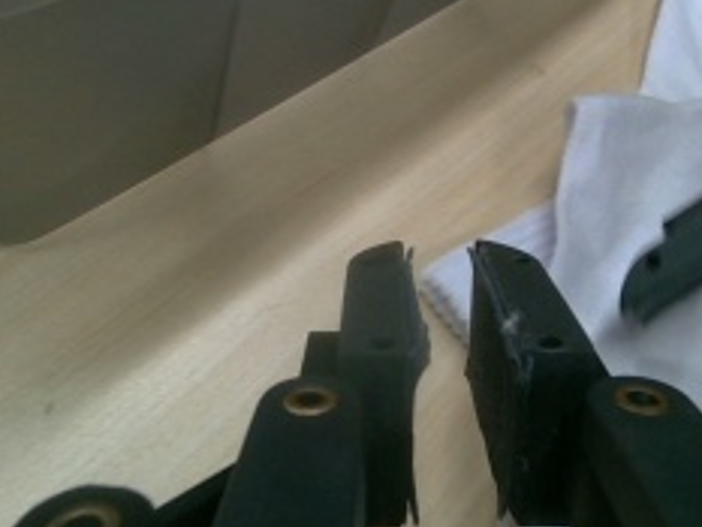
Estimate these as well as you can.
**what is distance of point (414,25) to the camera**
8.1 in

**Depth to the bin seen at (112,31), please.**
4.1 in

**Measure the straight-line distance from point (155,173) to the bin seen at (112,31).**
2.1 in

**Find the depth of point (492,140).**
7.6 in

**How far do you reckon point (519,293) is from point (143,34)?**
3.0 in

